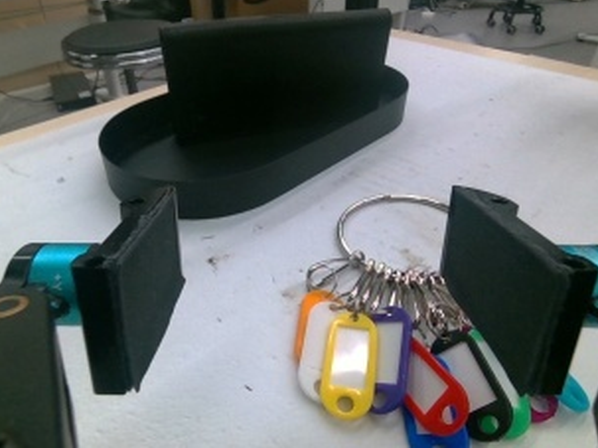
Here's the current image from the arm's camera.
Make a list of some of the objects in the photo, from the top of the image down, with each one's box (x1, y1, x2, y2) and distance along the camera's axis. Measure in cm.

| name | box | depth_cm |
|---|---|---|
| black round stool | [61, 20, 170, 99] | 105.2 |
| black oval tray | [99, 67, 409, 219] | 33.3 |

